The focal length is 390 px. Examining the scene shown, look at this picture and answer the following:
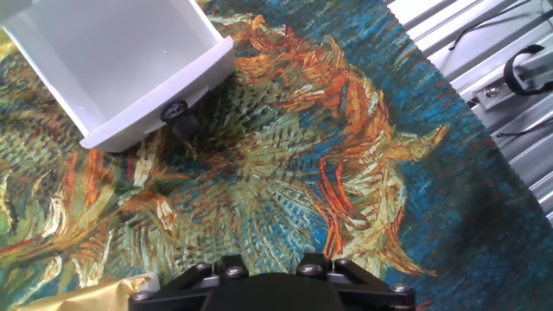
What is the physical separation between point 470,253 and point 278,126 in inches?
10.62

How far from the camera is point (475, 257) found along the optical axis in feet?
1.511

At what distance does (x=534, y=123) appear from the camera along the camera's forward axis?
1.577 ft

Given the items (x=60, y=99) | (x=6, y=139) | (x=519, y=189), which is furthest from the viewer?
(x=519, y=189)

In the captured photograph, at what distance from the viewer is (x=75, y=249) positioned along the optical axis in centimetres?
43.1

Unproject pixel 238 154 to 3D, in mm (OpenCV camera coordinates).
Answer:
(-48, 3, 454)

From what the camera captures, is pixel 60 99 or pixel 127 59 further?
pixel 127 59

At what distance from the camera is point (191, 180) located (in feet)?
1.465

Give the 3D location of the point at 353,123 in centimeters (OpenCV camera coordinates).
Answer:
(8.9, -3.4, 46.6)

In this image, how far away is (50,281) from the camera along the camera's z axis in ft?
1.399

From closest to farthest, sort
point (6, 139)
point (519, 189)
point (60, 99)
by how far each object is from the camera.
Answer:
point (60, 99) < point (6, 139) < point (519, 189)

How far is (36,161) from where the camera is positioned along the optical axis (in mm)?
435

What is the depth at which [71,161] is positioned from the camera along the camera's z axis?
0.438 meters

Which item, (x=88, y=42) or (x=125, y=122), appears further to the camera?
(x=88, y=42)

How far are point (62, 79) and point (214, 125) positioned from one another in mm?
161

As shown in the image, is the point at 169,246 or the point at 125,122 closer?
the point at 125,122

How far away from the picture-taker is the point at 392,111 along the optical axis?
47.1 cm

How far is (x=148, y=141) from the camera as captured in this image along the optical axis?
17.53 inches

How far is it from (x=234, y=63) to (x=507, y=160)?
34.5 cm

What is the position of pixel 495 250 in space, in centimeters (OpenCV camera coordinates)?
(25.5, 11.7, 46.3)

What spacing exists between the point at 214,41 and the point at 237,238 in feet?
0.712

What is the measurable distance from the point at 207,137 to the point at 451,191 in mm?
295

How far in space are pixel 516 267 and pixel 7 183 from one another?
589 millimetres
